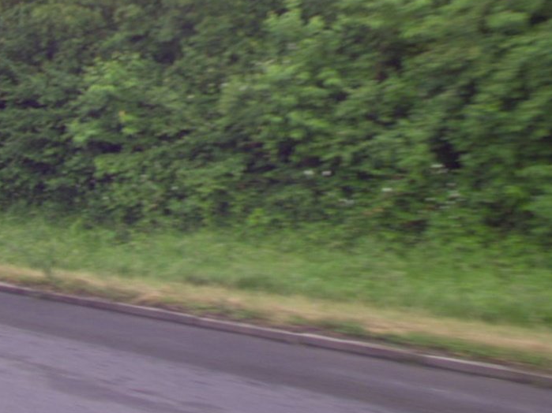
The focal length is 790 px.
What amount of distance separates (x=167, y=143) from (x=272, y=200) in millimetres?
1884

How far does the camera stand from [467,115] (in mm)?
10648

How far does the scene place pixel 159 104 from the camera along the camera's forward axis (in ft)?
40.9

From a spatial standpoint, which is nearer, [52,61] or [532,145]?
[532,145]

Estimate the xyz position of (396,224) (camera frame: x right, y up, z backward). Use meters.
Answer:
(1.47, -0.20, -10.71)

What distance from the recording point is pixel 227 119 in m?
12.1

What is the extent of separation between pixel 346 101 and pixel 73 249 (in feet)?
15.2

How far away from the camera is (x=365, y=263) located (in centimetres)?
1006

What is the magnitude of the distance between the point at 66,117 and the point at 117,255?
3735 millimetres

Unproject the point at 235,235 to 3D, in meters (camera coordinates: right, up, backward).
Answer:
(-0.61, -0.40, -11.63)

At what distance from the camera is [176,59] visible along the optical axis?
1405cm

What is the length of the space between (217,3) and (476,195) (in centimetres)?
531

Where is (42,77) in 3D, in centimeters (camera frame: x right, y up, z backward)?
(-414, 222, -1354)

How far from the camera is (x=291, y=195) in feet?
37.1

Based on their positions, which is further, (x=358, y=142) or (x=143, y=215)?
(x=143, y=215)

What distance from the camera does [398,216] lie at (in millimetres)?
10755

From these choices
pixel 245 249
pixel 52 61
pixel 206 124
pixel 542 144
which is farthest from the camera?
pixel 52 61

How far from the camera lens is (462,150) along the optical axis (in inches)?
420

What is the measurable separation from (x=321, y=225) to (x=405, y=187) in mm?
1284

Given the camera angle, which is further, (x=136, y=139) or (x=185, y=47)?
(x=185, y=47)

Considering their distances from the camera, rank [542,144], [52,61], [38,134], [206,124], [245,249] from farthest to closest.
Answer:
[52,61] → [38,134] → [206,124] → [245,249] → [542,144]

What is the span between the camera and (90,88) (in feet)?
44.0

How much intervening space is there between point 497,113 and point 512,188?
87 cm
